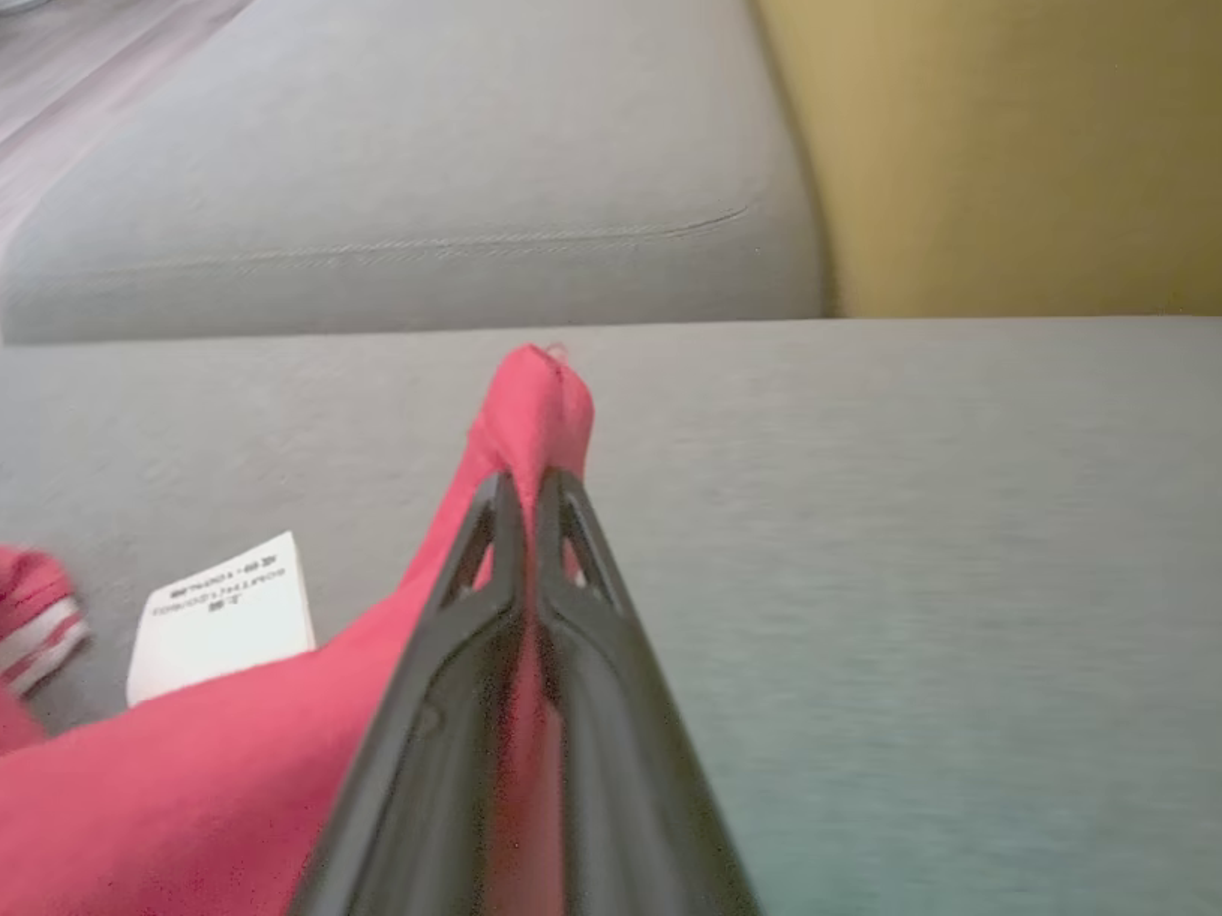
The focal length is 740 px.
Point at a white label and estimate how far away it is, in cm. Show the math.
Location: (227, 613)
Opposite edges: (135, 642), (305, 589)
Span in the image = √((305 - 135)² + (642 - 589)²) = 178 px
True span ≈ 4.8 cm
Depth = focal length × true span / span in the image = 740 × 4.8 / 178 = 20.0 cm
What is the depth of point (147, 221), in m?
0.473
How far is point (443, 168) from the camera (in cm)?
44.6
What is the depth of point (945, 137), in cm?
32.9
